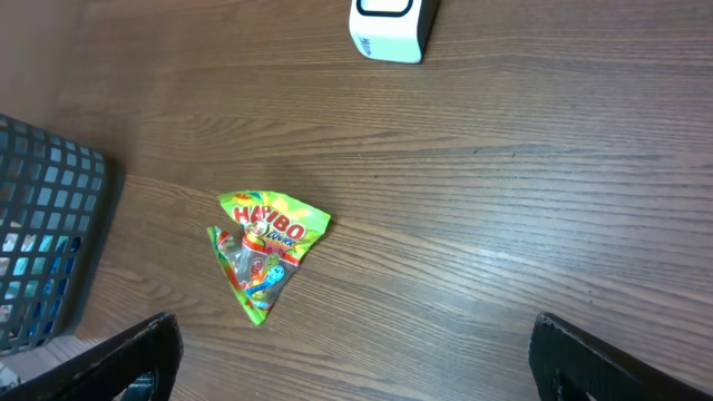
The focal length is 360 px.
[INFO] sensor-to-point at x=658, y=363 distance: 0.309 m
[INFO] the point at x=35, y=88 vs the point at x=458, y=334 farther: The point at x=35, y=88
[INFO] more distant: the point at x=449, y=214 or the point at x=626, y=304: The point at x=449, y=214
[INFO] the point at x=289, y=212 observed depth: 0.433 m
[INFO] distance camera to the point at x=416, y=135: 0.442 m
[INFO] range the point at x=416, y=135 to the point at x=35, y=88: 0.997 m
